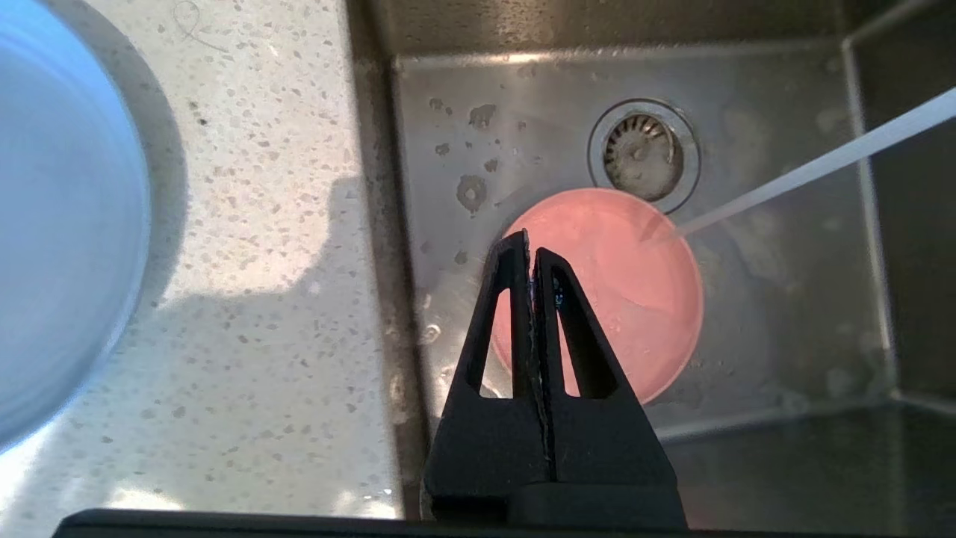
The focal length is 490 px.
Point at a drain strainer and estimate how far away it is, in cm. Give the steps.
Pixel: (642, 144)
Edge pixels: (593, 130), (698, 172)
Span in the image = sqrt((698 - 593)**2 + (172 - 130)**2) = 113 px
True span ~ 11.3 cm
Depth = focal length * true span / span in the image = 490 * 11.3 / 113 = 49.0 cm
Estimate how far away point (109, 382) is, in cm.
20.9
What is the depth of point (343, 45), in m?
0.228
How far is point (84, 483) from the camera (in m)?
0.207
